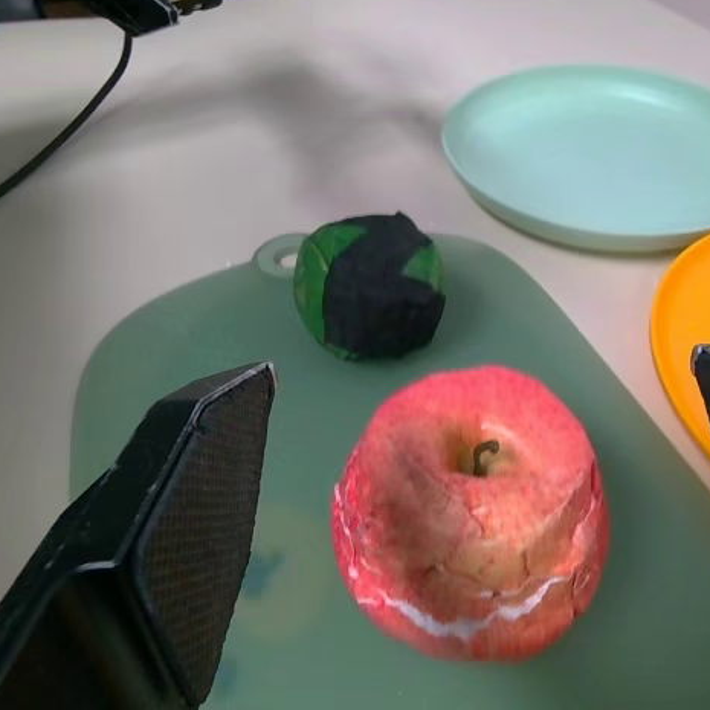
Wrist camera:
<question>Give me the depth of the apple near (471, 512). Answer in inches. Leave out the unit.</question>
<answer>5.3</answer>
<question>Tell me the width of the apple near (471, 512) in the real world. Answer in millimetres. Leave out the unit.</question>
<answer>71</answer>
